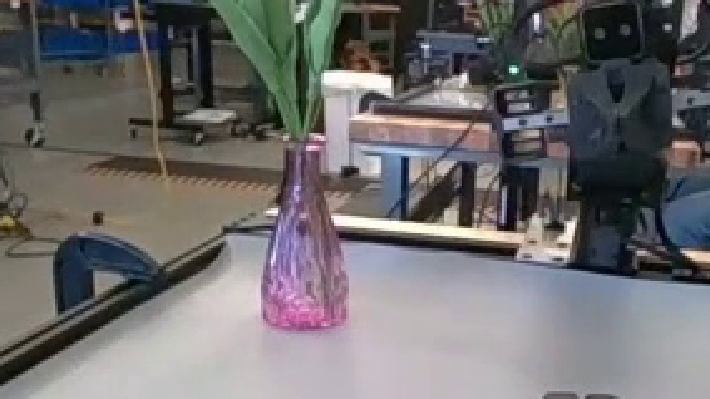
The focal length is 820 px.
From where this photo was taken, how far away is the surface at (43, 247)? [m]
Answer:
About 3.785 metres.
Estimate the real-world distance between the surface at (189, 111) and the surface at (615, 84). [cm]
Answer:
I'd say 565.9 centimetres.
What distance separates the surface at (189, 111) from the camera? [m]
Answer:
The camera is 6.061 metres from the surface at (189, 111).
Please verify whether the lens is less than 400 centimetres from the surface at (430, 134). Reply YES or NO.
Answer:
YES.
